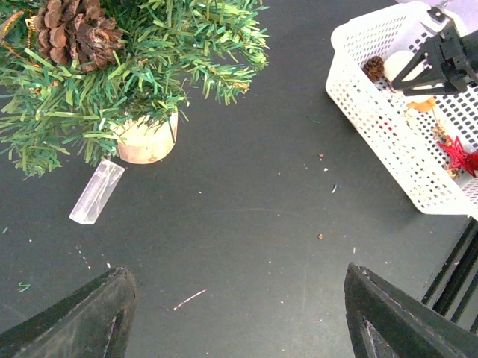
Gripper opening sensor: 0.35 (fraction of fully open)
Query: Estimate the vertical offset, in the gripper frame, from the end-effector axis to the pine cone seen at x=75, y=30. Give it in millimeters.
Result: up by 77
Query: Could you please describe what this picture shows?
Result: A dark surface is seen from above, with a green artificial tree decorated with a pine cone at the upper left, a white perforated basket of colourful items at the upper right, and dark gripper fingers along the bottom edge.
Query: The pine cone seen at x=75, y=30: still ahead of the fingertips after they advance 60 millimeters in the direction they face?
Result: yes
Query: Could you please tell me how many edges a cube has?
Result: A cube has twelve edges.
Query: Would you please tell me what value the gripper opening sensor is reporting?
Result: 0.35, as a fraction of fully open.
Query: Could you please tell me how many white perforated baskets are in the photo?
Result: Just one.
